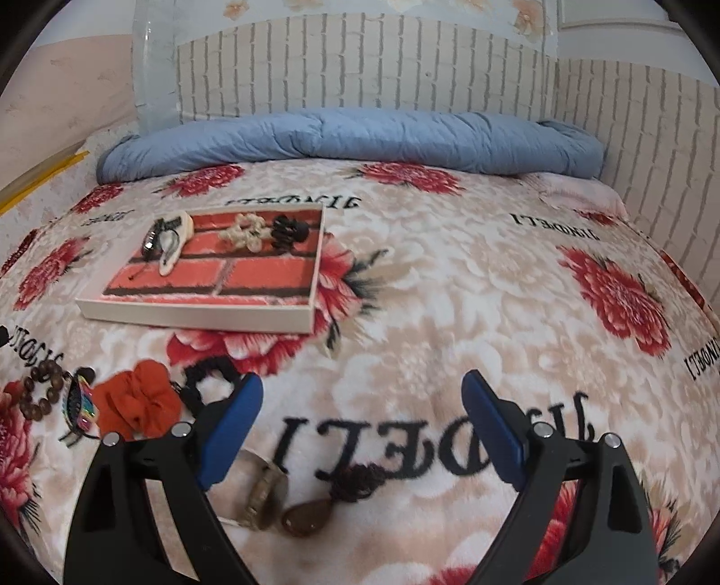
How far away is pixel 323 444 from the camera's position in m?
0.177

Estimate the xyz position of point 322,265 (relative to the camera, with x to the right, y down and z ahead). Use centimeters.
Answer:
(-4.9, -3.8, 34.9)

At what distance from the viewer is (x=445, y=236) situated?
40.7 cm

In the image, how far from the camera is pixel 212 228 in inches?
16.12

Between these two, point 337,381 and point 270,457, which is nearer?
point 270,457

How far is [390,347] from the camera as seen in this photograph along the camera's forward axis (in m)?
0.253

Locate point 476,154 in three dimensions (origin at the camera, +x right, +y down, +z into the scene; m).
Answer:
(0.350, -0.426, 0.710)

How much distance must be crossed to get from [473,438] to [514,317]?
160 millimetres

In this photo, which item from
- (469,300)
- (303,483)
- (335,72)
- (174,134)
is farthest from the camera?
(335,72)

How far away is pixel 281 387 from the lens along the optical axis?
0.215 meters

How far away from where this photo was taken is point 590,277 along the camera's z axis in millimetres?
354

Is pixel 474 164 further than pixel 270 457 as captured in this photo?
Yes

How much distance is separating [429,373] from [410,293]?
106mm

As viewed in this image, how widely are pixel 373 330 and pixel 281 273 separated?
0.136 m

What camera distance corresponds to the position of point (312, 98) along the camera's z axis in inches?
38.40

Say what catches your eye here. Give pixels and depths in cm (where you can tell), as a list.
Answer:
- black hair tie (212, 378)
- ring-like band (266, 495)
- brown teardrop pendant (306, 518): 12.9 cm
- multicoloured clip (86, 407)

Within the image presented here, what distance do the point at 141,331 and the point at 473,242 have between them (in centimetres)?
46.8

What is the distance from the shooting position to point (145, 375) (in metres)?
0.170
